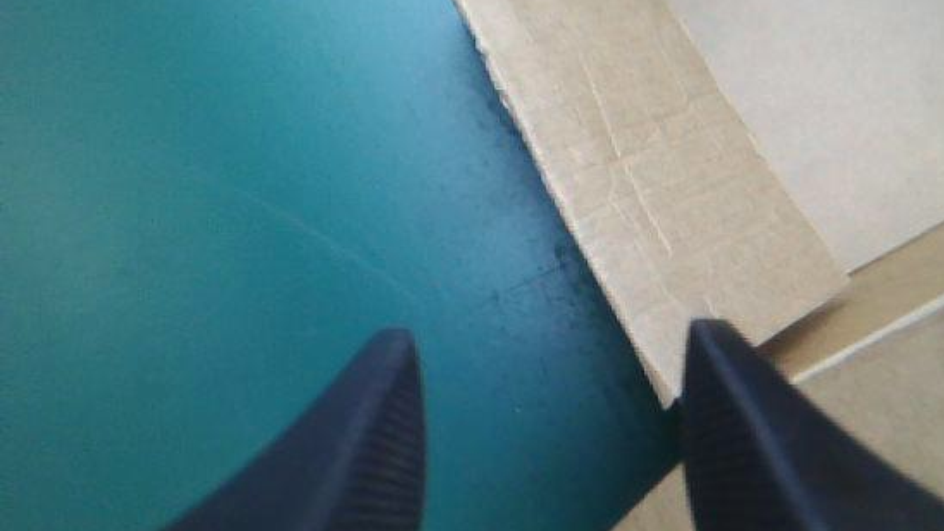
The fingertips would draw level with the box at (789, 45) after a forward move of 22.8 centimeters.
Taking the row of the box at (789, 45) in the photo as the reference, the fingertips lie below it.
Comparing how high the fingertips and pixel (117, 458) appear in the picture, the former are higher.
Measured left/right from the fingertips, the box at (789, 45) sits 9.7 centimeters right.
